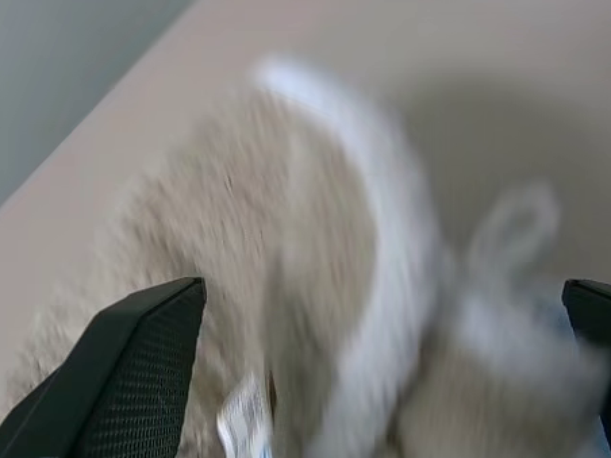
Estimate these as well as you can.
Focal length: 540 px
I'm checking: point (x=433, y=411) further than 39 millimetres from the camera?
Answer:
Yep.
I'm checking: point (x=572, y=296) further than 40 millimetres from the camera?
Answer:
Yep.
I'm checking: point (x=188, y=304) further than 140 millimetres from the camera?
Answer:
Nope.
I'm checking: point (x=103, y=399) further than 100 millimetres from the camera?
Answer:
Nope.
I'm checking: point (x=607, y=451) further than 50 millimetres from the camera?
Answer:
Yep.
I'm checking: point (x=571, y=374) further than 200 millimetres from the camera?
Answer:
Nope.
